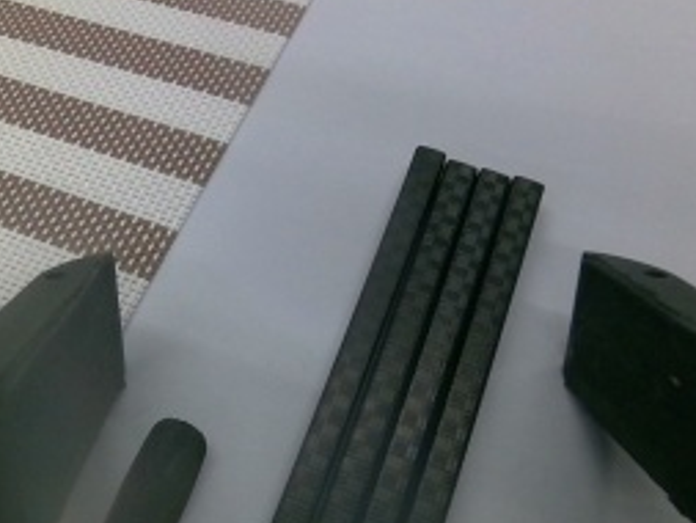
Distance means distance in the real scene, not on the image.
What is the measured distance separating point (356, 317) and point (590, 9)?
103mm

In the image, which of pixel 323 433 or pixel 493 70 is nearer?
pixel 323 433

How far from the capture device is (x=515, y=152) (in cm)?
12.7

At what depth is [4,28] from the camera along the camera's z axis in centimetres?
13.6

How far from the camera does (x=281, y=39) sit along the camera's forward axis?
13.9 centimetres

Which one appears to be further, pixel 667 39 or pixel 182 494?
pixel 667 39

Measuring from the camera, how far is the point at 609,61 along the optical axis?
142 mm

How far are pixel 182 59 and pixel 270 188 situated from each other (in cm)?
4.2

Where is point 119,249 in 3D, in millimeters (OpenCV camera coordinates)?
(-44, -2, 111)

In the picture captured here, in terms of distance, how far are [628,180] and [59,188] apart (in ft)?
0.378

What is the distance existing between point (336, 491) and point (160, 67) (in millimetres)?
99

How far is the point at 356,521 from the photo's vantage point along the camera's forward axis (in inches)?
3.47

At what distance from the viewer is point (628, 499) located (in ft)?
0.319

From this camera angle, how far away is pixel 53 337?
0.215 feet

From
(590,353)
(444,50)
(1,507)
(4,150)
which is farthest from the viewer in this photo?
(444,50)

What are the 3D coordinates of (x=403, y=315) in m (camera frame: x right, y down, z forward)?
(0.009, 0.009, 0.103)

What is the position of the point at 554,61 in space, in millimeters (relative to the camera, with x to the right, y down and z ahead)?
(47, -46, 141)

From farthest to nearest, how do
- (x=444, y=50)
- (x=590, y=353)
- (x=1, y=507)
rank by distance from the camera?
(x=444, y=50) > (x=590, y=353) > (x=1, y=507)

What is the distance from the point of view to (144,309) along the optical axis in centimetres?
10.5

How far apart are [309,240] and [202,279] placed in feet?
0.071

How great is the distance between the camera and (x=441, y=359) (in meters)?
0.100

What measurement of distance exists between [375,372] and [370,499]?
0.019 m

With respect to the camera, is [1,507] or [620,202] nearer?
[1,507]
